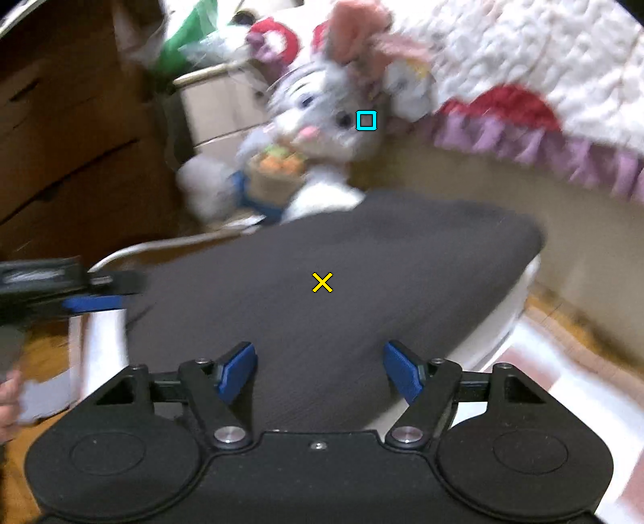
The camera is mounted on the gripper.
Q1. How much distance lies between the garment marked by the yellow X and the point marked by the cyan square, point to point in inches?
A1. 14.7 inches

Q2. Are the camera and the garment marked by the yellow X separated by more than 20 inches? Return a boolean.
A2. false

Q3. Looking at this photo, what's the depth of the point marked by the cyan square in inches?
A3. 17.3 inches

